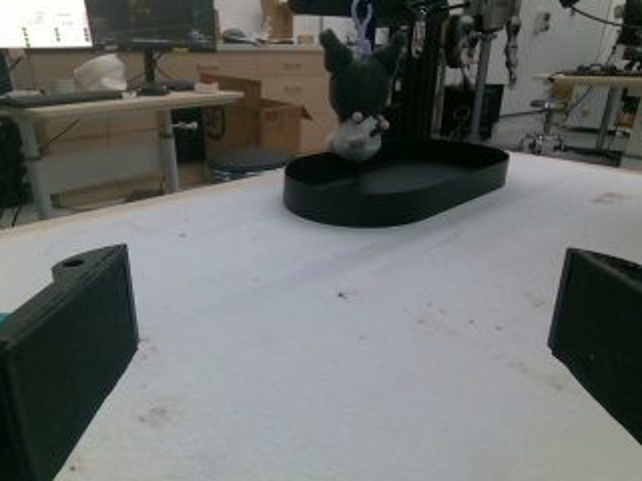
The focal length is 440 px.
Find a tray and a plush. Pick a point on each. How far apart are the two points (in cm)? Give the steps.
Tray: pixel (324, 195), depth ≈ 36.7 cm
Plush: pixel (362, 75), depth ≈ 44.4 cm
Gap in the image plane ≈ 13.8 cm
Depth gap = 44.4 − 36.7 = 7.7 cm
Distance = √(gap in the image plane² + depth gap²) = √(13.8² + 7.7²) = 15.8 cm
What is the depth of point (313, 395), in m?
0.186
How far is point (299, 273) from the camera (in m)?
0.291
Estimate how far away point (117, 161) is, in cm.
186.3
